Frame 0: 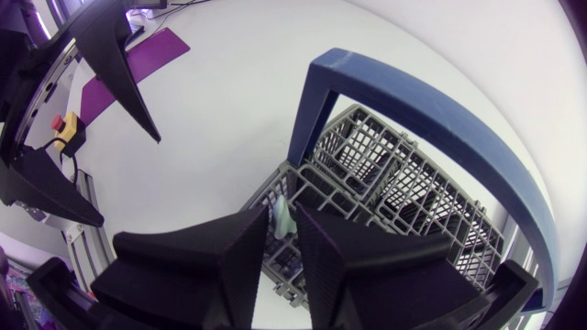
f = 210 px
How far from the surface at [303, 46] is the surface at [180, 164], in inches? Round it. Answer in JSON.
{"answer_in": 13}

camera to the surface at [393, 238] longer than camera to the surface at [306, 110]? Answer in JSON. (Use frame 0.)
{"answer": false}

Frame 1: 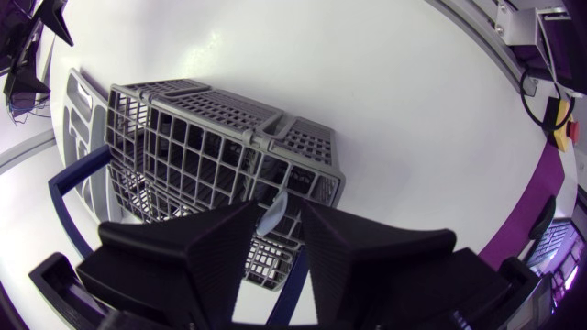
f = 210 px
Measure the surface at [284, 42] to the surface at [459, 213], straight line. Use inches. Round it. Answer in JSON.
{"answer_in": 14}

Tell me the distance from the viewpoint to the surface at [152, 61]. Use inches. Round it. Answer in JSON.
{"answer_in": 10}

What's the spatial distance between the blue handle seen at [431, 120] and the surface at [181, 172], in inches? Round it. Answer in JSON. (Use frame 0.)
{"answer_in": 12}

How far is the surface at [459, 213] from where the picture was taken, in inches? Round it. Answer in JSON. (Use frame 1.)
{"answer_in": 9}

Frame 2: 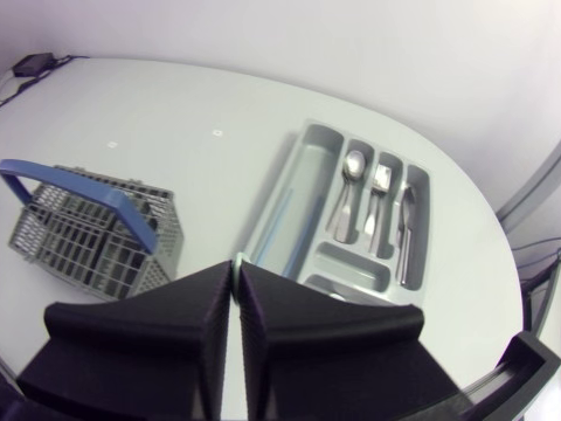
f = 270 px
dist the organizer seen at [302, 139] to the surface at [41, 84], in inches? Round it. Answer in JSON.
{"answer_in": 37}

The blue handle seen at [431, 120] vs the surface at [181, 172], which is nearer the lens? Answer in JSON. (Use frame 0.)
{"answer": "blue handle seen at [431, 120]"}

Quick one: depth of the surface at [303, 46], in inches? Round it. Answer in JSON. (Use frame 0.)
{"answer_in": 16}

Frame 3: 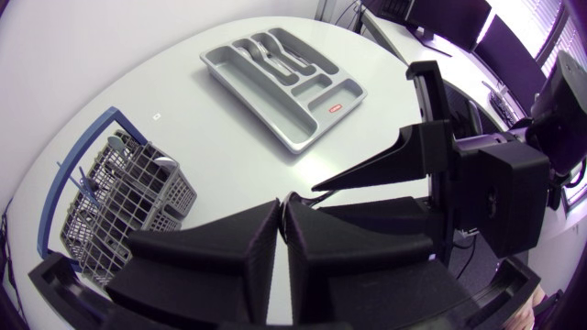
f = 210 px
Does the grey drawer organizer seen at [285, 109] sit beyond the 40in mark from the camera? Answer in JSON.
{"answer": false}

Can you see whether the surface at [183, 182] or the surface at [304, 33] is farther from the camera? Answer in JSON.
{"answer": "surface at [304, 33]"}

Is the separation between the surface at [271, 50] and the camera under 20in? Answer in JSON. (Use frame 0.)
{"answer": true}

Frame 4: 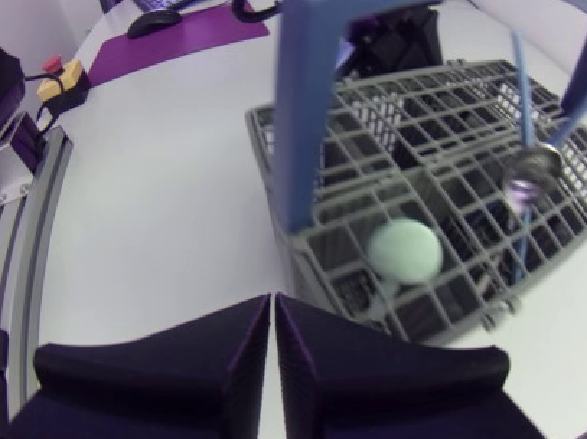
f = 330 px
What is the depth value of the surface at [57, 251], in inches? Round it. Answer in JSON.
{"answer_in": 11}

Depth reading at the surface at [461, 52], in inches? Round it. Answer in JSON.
{"answer_in": 18}

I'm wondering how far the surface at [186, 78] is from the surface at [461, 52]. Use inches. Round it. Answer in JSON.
{"answer_in": 18}

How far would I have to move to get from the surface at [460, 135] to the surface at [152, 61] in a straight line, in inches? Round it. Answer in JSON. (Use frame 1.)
{"answer_in": 17}

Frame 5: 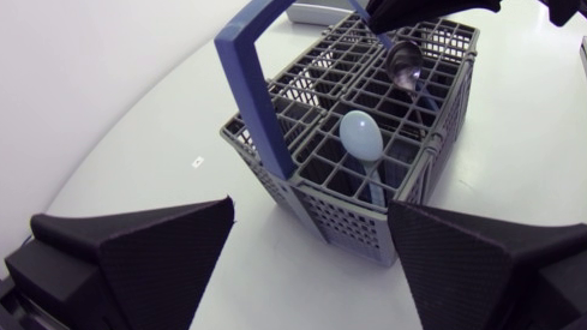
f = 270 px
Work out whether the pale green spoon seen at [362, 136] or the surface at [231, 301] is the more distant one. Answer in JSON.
{"answer": "surface at [231, 301]"}

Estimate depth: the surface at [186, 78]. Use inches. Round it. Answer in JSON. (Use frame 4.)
{"answer_in": 17}

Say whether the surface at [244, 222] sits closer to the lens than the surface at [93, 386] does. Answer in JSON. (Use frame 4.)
{"answer": false}

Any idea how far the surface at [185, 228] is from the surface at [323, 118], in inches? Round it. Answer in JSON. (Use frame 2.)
{"answer_in": 16}

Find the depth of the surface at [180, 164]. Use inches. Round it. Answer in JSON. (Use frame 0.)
{"answer_in": 11}

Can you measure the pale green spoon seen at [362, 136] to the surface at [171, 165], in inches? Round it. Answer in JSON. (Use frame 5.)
{"answer_in": 14}

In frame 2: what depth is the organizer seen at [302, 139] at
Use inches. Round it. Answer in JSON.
{"answer_in": 19}

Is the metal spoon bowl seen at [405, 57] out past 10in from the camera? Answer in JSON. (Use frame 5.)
{"answer": false}

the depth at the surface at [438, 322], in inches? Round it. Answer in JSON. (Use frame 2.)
{"answer_in": 15}

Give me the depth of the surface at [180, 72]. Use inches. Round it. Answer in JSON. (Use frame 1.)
{"answer_in": 10}

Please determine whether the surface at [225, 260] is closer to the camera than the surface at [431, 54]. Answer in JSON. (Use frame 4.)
{"answer": false}

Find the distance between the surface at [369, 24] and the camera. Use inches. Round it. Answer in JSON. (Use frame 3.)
{"answer_in": 39}

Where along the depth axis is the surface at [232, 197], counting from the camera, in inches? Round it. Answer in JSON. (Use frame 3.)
{"answer_in": 14}

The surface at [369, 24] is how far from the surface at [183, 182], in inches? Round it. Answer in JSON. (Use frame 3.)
{"answer_in": 49}

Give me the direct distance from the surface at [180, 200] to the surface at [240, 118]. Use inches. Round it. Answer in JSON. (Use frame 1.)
{"answer_in": 4}

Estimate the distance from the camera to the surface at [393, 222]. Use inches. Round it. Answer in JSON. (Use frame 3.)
{"answer_in": 4}

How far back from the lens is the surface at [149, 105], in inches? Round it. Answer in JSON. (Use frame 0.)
{"answer_in": 13}

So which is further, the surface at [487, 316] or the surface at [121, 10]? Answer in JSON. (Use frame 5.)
{"answer": "surface at [121, 10]"}

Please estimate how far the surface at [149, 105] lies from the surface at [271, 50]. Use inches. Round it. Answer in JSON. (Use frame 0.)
{"answer_in": 11}

